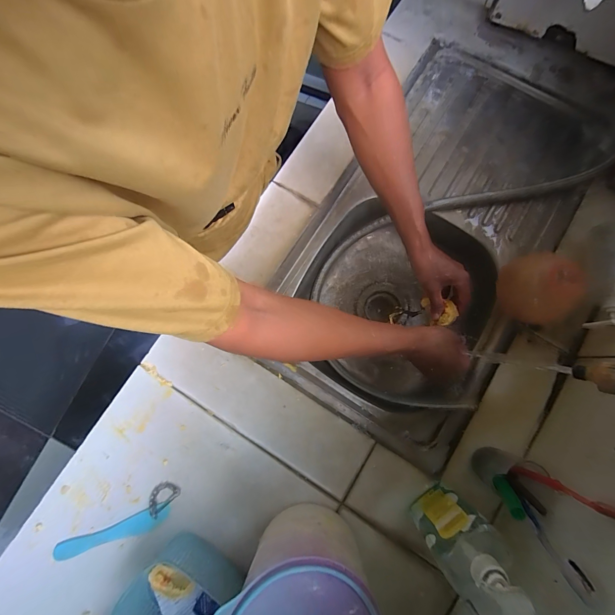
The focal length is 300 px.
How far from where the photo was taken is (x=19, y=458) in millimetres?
1231

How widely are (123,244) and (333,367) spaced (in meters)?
0.435

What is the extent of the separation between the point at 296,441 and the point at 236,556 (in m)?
0.180

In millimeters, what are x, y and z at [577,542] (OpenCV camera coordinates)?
(309, 268, 332)

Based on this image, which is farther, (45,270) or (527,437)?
(527,437)

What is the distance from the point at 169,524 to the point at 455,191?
28.75 inches

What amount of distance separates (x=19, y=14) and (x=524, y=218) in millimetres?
651

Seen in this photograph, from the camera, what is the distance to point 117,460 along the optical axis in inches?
19.05

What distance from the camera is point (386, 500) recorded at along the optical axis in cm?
45.8

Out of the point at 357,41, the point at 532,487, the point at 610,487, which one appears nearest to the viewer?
the point at 357,41

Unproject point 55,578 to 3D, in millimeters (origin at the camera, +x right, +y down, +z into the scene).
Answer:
(-379, 408, 463)

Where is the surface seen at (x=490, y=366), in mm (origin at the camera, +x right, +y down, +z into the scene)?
(306, 97, 486)

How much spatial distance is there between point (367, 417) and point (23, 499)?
151.3 centimetres

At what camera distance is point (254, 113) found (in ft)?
0.949

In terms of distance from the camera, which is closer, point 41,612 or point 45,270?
point 45,270

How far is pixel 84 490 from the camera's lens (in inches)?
18.68

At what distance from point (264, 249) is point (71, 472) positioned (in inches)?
18.39

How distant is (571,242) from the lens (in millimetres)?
520

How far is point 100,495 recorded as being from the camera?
0.473 m

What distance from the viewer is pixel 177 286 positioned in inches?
8.71

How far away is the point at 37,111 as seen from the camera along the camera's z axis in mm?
137

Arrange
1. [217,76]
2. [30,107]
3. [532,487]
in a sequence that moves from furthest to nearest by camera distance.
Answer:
[532,487]
[217,76]
[30,107]

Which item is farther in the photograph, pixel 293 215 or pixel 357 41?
pixel 293 215
